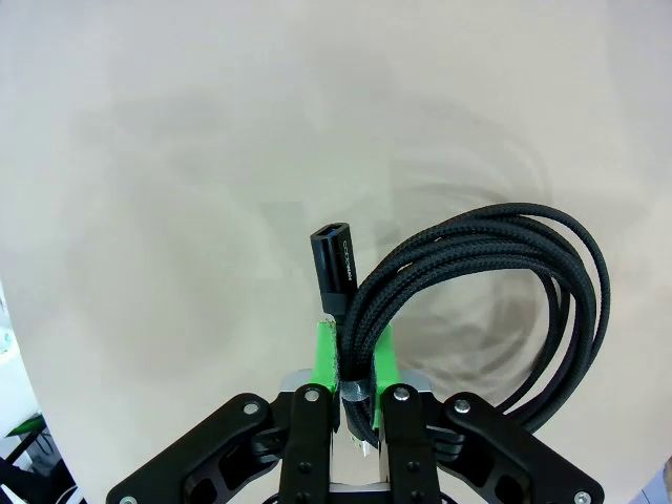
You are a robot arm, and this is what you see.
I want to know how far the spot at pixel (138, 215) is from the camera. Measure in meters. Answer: 0.190 meters
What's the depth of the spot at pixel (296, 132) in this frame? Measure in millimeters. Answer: 162 millimeters
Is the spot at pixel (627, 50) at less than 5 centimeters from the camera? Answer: nope
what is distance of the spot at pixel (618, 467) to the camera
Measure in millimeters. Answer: 200 millimeters
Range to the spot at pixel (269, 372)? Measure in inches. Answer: 8.3 inches
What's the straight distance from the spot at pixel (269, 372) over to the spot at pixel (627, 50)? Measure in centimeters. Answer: 25.5 centimeters
